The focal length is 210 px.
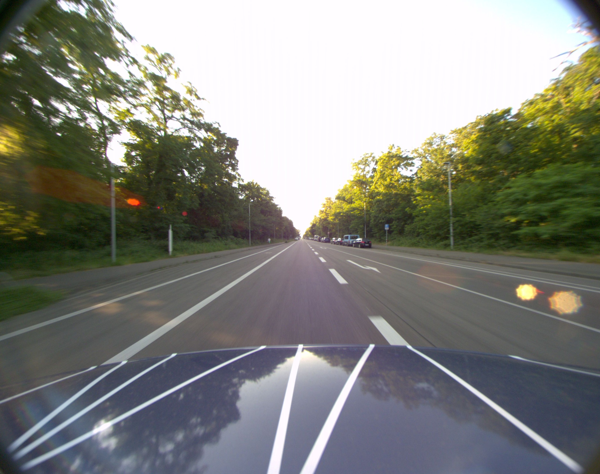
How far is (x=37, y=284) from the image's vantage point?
858 cm

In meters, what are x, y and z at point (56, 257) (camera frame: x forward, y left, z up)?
(11.79, 13.71, -0.99)

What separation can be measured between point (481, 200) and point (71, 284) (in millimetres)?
29124

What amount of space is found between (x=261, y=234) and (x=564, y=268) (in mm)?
45019

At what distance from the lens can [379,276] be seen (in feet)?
28.1

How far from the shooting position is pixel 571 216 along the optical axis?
12363 mm

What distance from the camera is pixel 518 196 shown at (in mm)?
15281

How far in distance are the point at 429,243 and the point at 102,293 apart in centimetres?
2884

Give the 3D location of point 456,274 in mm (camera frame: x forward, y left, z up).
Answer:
(9201, -6767, -1538)

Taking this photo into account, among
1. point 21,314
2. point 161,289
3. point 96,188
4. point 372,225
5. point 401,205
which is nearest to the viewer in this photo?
point 21,314

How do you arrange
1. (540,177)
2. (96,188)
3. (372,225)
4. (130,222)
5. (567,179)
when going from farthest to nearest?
(372,225), (130,222), (540,177), (567,179), (96,188)

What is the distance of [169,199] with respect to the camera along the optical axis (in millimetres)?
32925

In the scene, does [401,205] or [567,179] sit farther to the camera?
[401,205]

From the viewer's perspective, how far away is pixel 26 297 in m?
5.39

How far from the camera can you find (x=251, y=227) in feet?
137

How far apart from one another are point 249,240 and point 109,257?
98.0 ft

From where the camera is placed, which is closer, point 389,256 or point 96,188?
point 96,188

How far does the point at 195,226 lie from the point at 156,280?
26044 mm

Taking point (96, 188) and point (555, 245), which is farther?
point (555, 245)

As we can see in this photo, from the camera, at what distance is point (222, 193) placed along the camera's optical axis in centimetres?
3322

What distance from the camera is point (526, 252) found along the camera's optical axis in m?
14.4

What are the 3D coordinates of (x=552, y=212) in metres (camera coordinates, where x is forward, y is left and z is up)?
(13.71, -16.36, 1.75)

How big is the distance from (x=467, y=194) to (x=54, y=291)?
31.0 m
